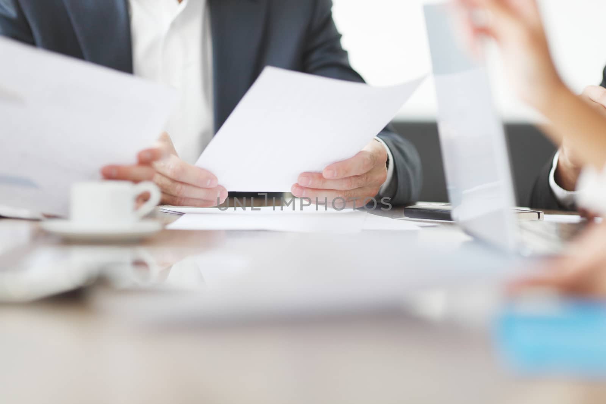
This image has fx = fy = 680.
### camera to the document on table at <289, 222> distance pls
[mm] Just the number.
773

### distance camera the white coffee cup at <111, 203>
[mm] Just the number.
668

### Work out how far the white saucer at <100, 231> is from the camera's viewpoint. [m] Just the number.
0.622

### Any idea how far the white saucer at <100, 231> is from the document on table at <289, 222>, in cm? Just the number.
22.8

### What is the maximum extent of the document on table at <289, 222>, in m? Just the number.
0.286

